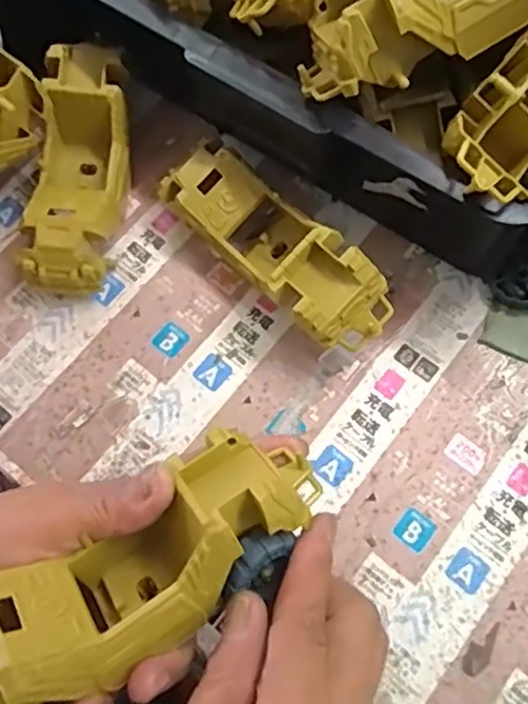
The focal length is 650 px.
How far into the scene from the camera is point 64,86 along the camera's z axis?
0.417m

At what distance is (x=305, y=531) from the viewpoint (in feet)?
0.953

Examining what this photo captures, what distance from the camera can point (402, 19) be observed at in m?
0.310

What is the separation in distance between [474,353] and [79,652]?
11.05 inches

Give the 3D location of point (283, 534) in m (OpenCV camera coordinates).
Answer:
(0.009, 0.079, 0.284)

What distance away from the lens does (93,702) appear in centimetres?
26.7

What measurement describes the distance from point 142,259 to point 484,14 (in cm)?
25.5

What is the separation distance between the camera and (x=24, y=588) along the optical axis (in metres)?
0.270

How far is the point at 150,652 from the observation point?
271mm

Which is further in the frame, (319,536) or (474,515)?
(474,515)

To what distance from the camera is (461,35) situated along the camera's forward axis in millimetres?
324

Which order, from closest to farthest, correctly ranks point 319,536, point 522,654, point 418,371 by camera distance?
point 319,536 < point 522,654 < point 418,371

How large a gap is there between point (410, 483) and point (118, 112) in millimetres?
299

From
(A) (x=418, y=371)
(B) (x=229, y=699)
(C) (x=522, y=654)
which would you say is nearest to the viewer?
(B) (x=229, y=699)

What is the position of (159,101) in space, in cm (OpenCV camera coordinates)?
(-7.8, -18.7, 48.6)

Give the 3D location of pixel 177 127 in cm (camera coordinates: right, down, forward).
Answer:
(-6.3, -16.4, 47.7)

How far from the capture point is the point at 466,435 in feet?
1.288

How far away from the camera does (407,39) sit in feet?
1.084

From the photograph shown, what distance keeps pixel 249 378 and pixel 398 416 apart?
95 millimetres

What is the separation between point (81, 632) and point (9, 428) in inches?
7.41

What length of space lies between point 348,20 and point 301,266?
0.427 feet

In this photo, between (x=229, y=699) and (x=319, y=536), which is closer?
(x=229, y=699)

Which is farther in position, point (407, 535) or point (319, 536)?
point (407, 535)
